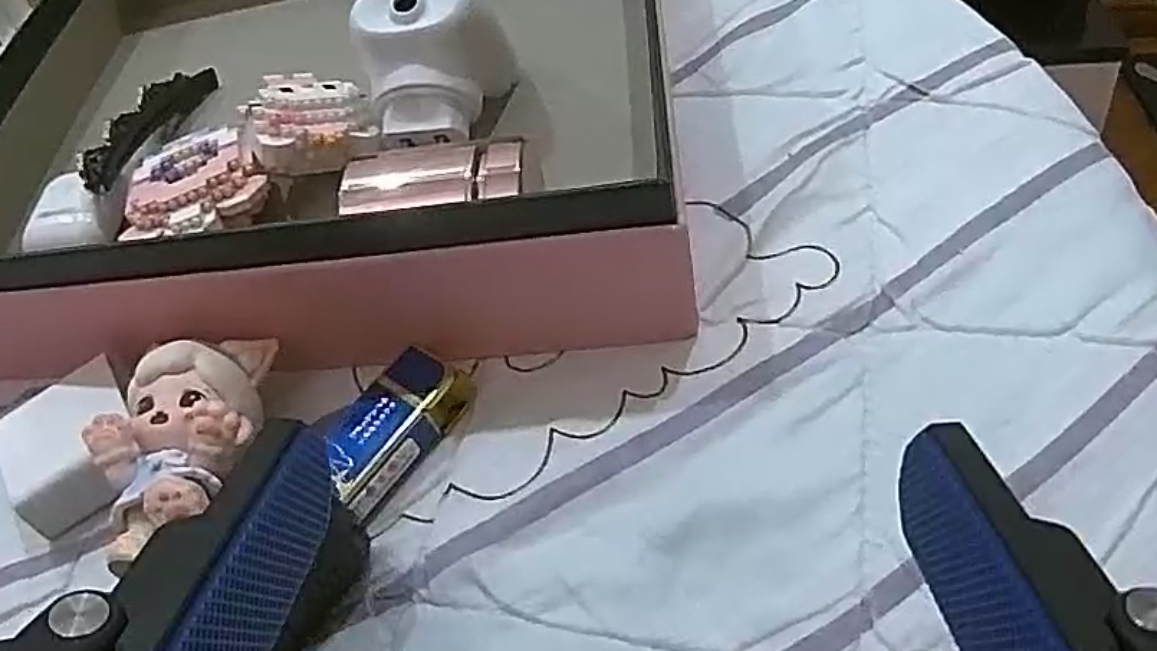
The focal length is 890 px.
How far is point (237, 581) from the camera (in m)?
0.08
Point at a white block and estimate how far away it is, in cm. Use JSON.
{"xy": [53, 464], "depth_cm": 21.5}
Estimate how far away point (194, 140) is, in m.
0.29
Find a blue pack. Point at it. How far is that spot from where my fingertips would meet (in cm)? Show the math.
Where the fingertips would meet: at (617, 449), depth ~ 12.9 cm
Blue pack: at (398, 428), depth ~ 22.3 cm
Forward = object depth - fingertip depth = 22.3 - 12.9 = 9.4 cm
Right of the fingertips ~ -5.6 cm
Down from the fingertips ~ 2.2 cm
Distance = sqrt(forward**2 + right**2 + down**2) = sqrt(9.4**2 + (-5.6)**2 + 2.2**2) = 11.2 cm
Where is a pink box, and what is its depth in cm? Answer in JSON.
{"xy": [341, 292], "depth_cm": 22.9}
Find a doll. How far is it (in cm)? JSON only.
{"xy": [176, 428], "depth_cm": 20.6}
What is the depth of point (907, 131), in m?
0.29
